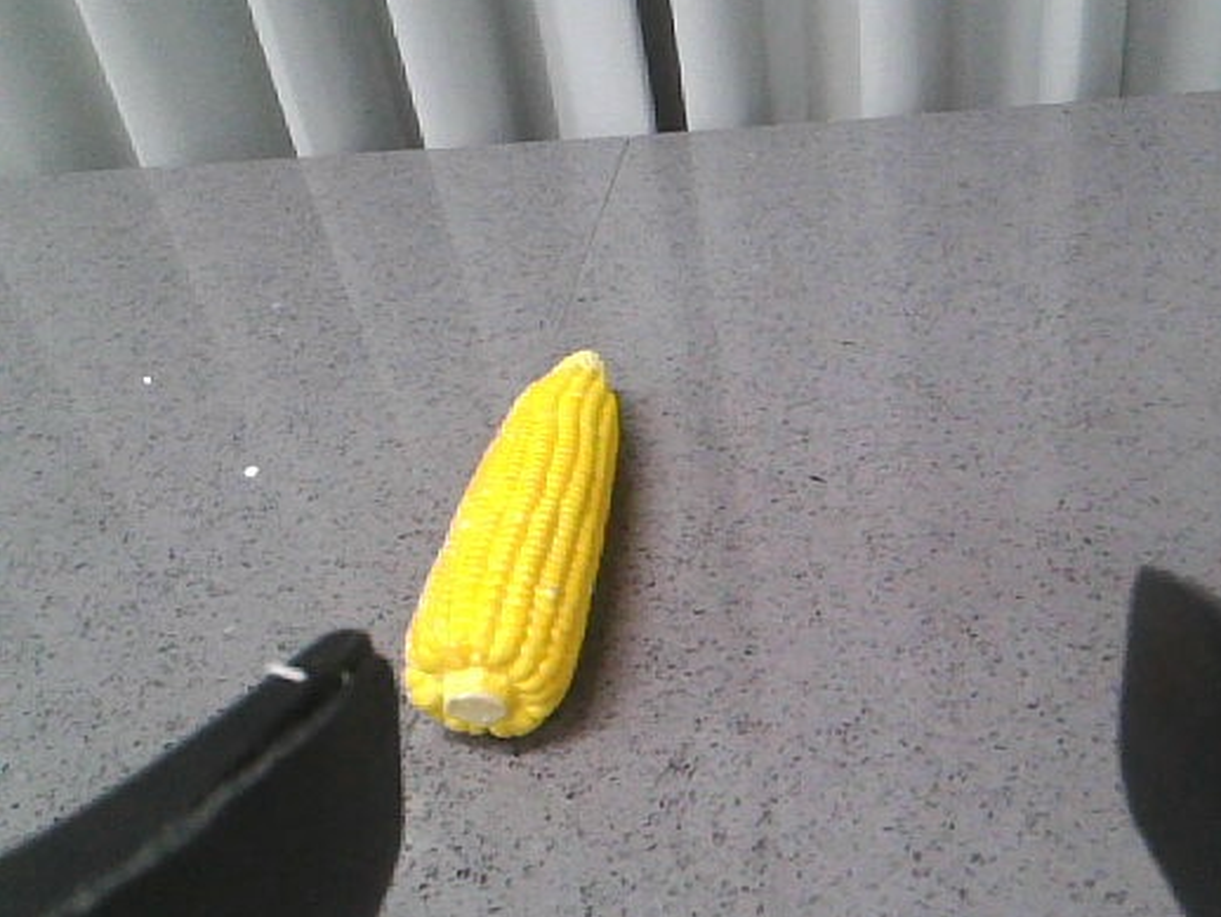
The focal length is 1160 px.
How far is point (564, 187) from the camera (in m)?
0.69
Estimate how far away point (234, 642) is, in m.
0.39
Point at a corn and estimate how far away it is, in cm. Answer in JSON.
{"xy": [498, 625], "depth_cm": 32.8}
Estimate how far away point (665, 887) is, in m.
0.30
